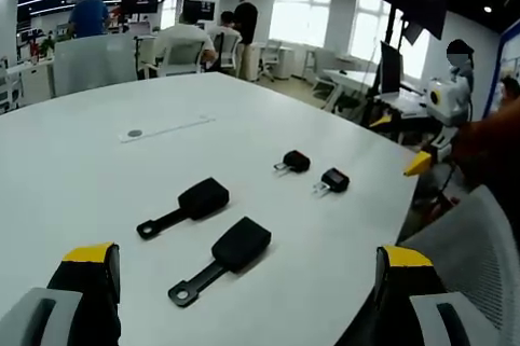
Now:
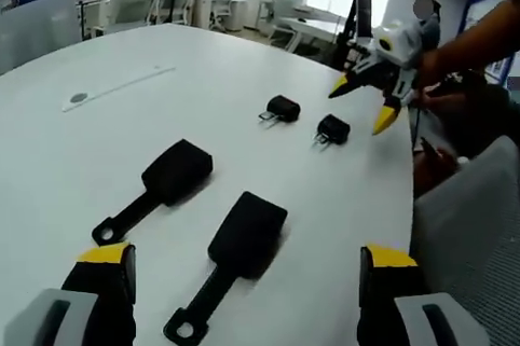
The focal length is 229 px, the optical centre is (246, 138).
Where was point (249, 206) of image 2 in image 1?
[245, 226]
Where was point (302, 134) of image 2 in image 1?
[307, 182]
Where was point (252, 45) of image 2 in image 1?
[288, 101]
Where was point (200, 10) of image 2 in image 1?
[249, 57]
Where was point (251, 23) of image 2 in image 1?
[298, 71]
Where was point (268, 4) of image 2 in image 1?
[313, 54]
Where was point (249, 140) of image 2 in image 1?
[262, 184]
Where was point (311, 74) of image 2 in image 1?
[331, 131]
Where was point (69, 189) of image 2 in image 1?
[124, 198]
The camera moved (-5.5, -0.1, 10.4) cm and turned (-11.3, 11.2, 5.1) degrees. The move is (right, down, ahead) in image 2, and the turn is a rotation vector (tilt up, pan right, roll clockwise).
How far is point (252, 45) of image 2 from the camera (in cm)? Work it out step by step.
Match in image 1: (288, 101)
Lens distortion: too large to triangulate
Estimated depth ≈ 79.8 cm
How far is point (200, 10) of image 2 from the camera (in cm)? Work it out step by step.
Match in image 1: (249, 57)
Lens distortion: too large to triangulate
Estimated depth ≈ 309.7 cm
